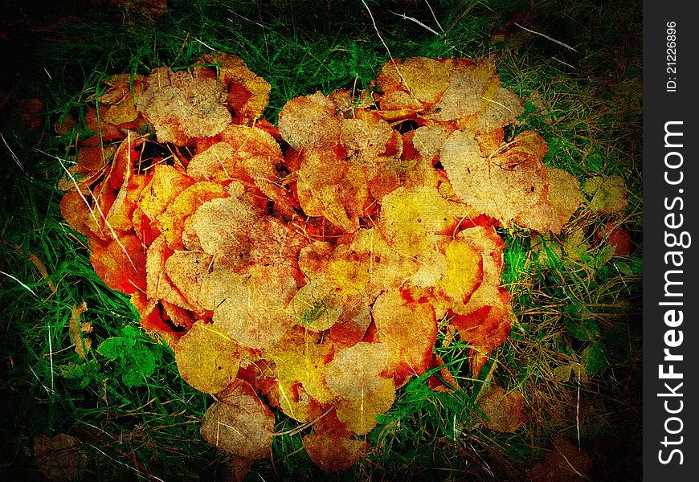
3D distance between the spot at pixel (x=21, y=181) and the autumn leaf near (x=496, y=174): 15.4 inches
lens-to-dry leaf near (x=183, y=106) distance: 15.9 inches
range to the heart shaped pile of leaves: 15.5 inches
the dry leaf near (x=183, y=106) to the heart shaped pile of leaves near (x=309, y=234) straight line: 5.6 inches
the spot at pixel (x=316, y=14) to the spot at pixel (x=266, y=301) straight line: 9.7 inches
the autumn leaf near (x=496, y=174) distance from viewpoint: 15.8 inches
